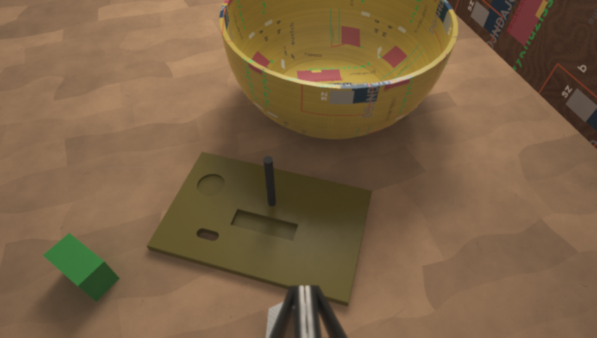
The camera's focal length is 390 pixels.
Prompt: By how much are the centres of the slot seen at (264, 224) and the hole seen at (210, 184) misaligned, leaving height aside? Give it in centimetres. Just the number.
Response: 7.2

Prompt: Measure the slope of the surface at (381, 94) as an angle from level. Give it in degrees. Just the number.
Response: 89

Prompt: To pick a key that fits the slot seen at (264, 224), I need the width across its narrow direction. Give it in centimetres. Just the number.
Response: 1.8

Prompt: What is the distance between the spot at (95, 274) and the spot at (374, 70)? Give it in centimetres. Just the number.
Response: 39.0

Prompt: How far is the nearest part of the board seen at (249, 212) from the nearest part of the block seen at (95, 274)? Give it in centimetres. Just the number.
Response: 3.3

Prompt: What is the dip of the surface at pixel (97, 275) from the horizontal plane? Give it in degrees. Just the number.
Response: 90

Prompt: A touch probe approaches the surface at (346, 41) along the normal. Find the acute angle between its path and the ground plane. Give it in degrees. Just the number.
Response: 38

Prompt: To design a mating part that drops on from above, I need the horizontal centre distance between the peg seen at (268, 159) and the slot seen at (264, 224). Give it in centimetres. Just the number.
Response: 2.5

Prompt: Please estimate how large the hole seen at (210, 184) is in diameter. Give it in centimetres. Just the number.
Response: 2.8

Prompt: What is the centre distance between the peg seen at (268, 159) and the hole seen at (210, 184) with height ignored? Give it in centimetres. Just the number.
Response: 6.6

